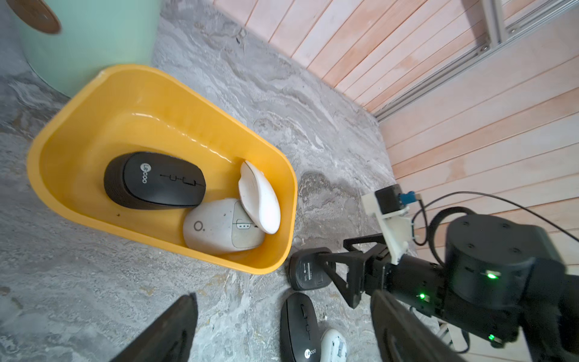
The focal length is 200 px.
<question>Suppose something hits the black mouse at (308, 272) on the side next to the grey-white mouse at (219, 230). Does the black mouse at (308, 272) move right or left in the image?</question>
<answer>Right</answer>
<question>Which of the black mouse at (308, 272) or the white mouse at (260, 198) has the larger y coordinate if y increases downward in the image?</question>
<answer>The black mouse</answer>
